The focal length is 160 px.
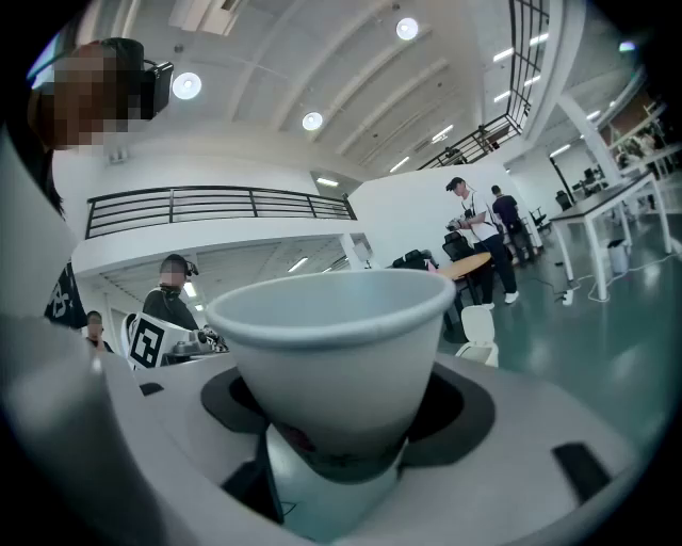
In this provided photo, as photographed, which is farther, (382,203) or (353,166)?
(353,166)

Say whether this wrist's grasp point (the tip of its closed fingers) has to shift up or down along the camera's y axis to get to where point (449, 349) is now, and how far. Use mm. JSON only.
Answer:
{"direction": "down", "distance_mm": 708}

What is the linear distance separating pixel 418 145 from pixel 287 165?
6.125m

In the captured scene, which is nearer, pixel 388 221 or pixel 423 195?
pixel 423 195

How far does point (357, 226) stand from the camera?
458.5cm

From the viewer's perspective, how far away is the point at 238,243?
7.952 feet

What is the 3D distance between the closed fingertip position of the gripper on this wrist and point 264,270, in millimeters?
5595

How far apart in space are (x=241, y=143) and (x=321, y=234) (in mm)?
3304

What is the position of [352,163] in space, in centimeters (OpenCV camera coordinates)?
(45.4, -476.7, 623.8)

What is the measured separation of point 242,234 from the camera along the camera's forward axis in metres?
2.418

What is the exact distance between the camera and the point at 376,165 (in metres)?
6.995

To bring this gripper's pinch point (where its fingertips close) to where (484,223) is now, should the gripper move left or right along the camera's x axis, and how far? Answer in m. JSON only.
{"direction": "right", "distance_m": 1.663}

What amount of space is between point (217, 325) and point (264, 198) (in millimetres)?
3803

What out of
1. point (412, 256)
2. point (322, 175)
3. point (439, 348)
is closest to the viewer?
point (439, 348)

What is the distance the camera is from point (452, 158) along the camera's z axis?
3.860 meters

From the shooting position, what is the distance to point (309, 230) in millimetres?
3419

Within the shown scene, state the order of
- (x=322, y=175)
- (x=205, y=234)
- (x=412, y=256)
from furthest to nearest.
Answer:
1. (x=322, y=175)
2. (x=412, y=256)
3. (x=205, y=234)

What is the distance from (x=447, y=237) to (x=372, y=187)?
2551 mm

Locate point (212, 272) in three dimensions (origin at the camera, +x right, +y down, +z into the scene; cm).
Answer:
(-335.0, -2.4, 355.0)

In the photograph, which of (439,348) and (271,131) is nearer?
(439,348)

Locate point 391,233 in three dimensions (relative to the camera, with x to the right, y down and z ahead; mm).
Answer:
(1312, -1062, 4085)

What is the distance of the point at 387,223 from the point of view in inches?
161.85

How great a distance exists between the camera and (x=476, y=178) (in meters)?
2.486

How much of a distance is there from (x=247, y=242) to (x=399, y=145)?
7458mm

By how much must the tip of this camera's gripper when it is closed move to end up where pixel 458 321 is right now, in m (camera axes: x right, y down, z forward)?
(1.495, 0.560, 1.647)

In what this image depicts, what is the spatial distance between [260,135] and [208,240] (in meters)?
3.735

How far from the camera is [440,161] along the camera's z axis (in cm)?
400.1
